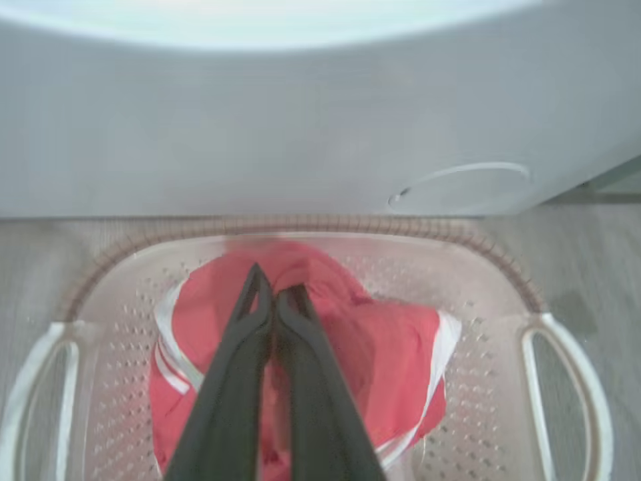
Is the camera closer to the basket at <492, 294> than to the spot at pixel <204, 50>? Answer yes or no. No.
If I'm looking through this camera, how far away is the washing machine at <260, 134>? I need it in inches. 7.2in.
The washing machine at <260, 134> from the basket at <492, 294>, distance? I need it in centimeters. 18.9cm.
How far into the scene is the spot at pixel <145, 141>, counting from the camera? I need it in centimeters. 17.9cm.
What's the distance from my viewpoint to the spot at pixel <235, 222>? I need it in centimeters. 28.2cm.
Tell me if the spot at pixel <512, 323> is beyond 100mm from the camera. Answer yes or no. Yes.
